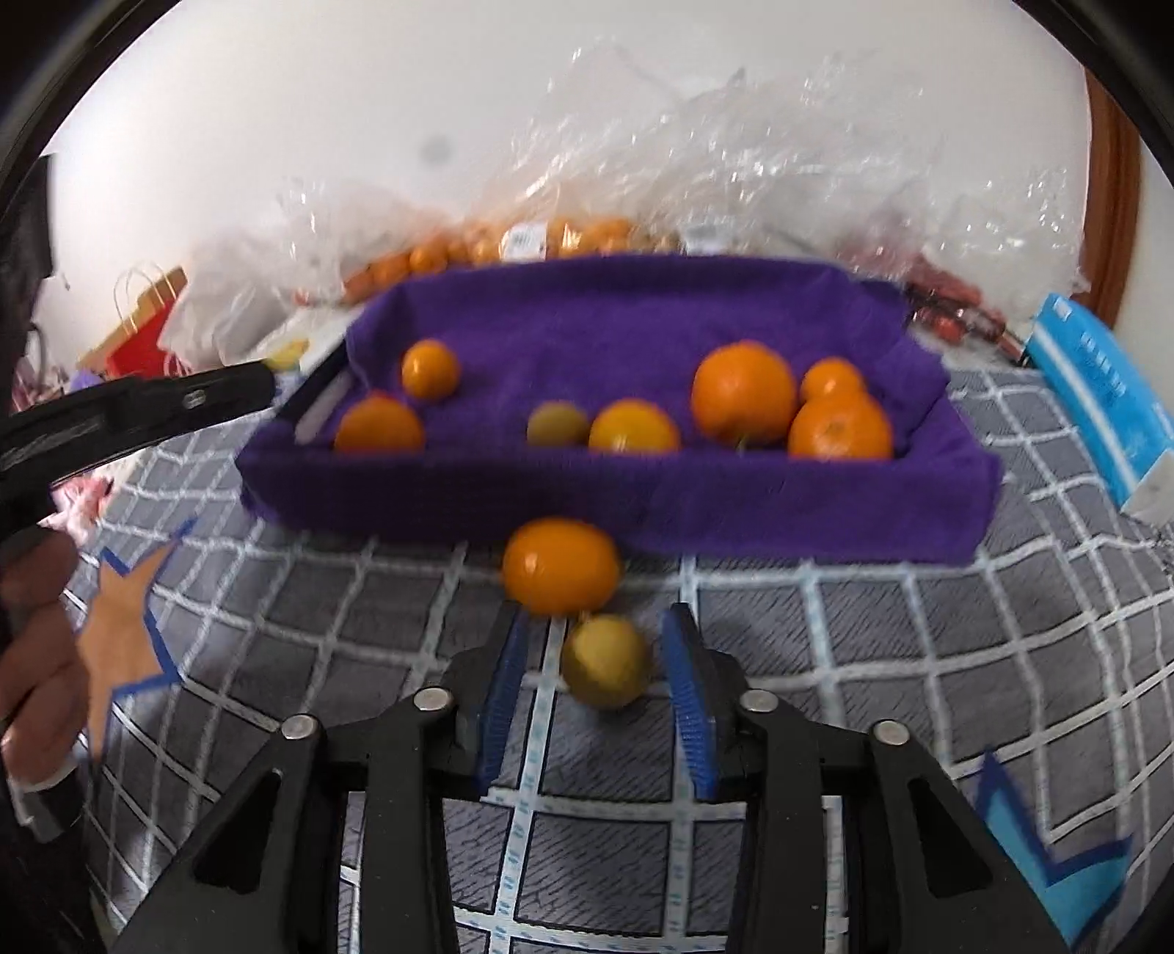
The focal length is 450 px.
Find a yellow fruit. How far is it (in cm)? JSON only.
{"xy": [606, 661], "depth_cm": 10.9}
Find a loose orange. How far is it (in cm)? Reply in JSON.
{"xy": [562, 566], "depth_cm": 13.0}
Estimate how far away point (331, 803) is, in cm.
5.4
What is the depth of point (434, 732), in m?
0.069
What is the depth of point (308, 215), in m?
0.277
